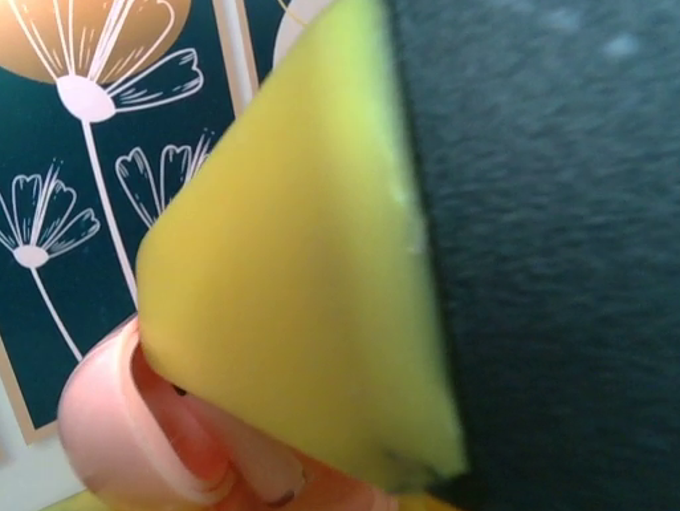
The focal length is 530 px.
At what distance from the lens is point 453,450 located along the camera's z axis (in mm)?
31

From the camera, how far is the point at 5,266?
1.502 ft

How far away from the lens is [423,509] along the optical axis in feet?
0.22

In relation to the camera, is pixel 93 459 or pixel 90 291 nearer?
pixel 93 459

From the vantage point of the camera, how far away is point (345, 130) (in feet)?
0.11

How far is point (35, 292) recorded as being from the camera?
0.48m

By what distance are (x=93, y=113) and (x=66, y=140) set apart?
3.8cm

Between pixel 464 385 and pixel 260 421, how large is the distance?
0.69 inches

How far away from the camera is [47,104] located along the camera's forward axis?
47.2 cm

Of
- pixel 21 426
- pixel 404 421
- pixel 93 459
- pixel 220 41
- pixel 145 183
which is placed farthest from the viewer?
pixel 220 41

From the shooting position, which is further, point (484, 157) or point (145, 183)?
point (145, 183)

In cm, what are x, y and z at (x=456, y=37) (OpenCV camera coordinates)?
(0.7, -1.4, 3.4)

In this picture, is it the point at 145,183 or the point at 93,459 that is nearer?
the point at 93,459

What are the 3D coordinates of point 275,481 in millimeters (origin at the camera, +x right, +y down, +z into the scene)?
(-8, 27, 61)

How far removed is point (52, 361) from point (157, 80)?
0.31 meters

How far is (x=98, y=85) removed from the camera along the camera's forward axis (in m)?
0.51

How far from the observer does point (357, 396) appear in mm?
33

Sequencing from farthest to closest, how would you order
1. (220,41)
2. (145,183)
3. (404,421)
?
(220,41) > (145,183) > (404,421)

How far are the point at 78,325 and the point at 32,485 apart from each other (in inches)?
6.37

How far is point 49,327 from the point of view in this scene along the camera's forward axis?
0.49m

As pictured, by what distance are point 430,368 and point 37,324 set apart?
541 mm

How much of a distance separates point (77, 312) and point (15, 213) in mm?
112

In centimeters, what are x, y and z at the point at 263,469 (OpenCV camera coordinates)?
(-0.9, 2.5, 6.0)
